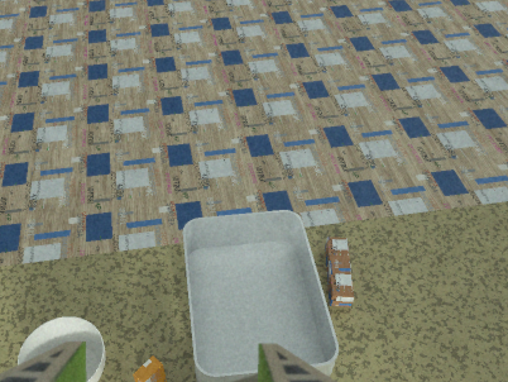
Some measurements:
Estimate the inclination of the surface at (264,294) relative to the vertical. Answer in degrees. 90 degrees
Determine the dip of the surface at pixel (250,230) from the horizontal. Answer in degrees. 90 degrees
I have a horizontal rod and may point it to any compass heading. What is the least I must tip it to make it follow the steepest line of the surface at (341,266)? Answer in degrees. 0 degrees
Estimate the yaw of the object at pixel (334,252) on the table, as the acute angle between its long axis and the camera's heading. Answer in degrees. 1 degree
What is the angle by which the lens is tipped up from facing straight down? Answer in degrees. 44 degrees
